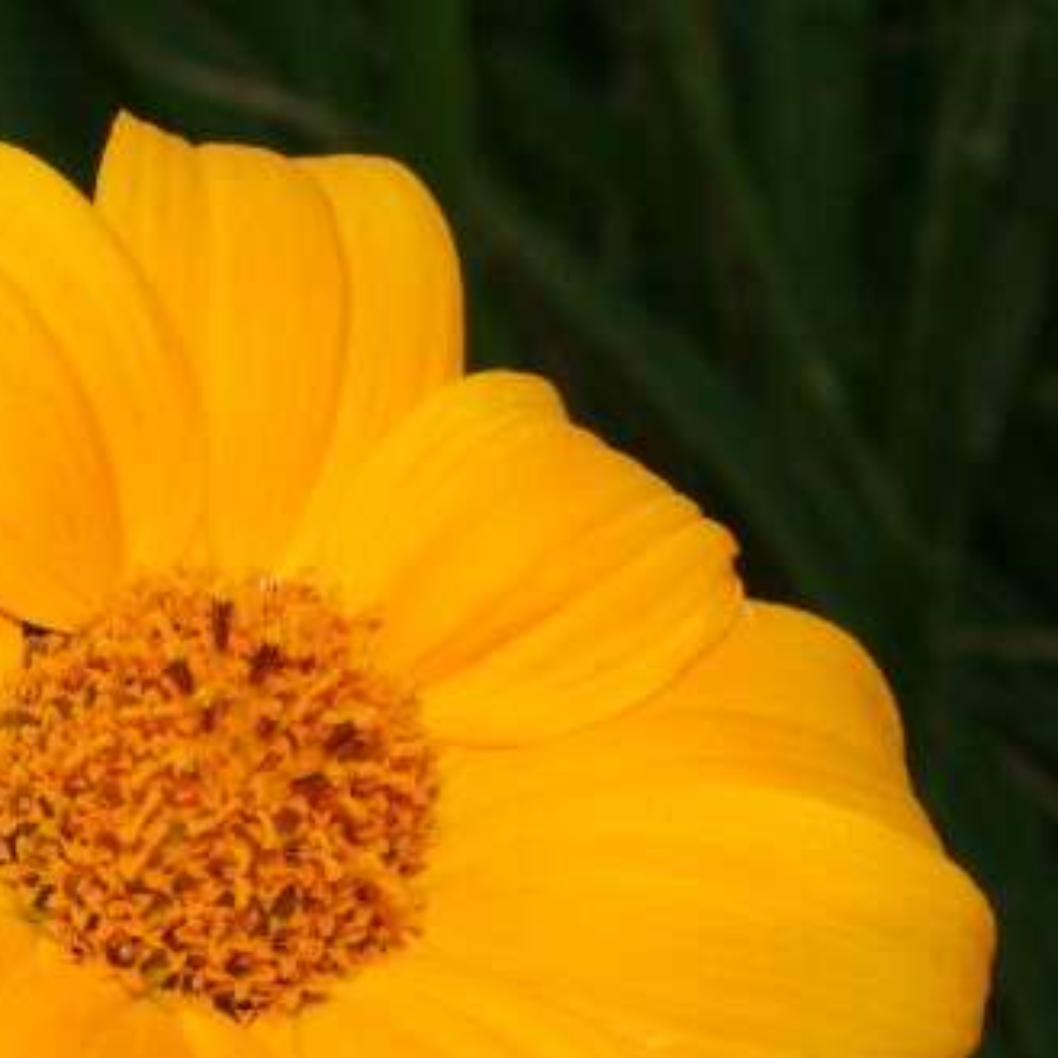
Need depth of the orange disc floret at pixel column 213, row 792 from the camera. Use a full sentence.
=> Seen from the camera, the orange disc floret at pixel column 213, row 792 lies at a depth of 20.8 centimetres.
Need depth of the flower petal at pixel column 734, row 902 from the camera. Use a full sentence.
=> Seen from the camera, the flower petal at pixel column 734, row 902 lies at a depth of 20.5 centimetres.
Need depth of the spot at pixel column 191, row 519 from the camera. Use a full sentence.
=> Seen from the camera, the spot at pixel column 191, row 519 lies at a depth of 21.5 centimetres.
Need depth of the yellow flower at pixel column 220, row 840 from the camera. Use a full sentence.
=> Seen from the camera, the yellow flower at pixel column 220, row 840 lies at a depth of 20.7 centimetres.
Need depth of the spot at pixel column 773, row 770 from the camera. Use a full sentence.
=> Seen from the camera, the spot at pixel column 773, row 770 lies at a depth of 20.7 centimetres.
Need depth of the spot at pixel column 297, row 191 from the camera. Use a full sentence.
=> Seen from the camera, the spot at pixel column 297, row 191 lies at a depth of 21.6 centimetres.
